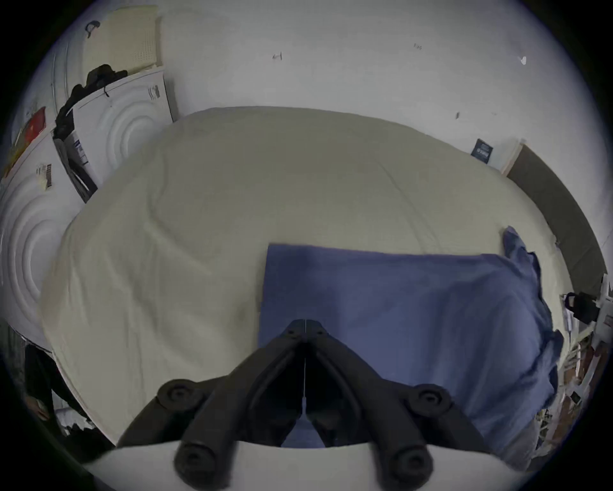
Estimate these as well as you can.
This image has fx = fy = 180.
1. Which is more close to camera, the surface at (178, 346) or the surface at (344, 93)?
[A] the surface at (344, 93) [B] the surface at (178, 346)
B
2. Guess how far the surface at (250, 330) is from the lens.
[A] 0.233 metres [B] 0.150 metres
B
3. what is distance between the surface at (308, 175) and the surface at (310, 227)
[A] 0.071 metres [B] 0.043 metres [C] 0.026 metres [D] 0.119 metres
D
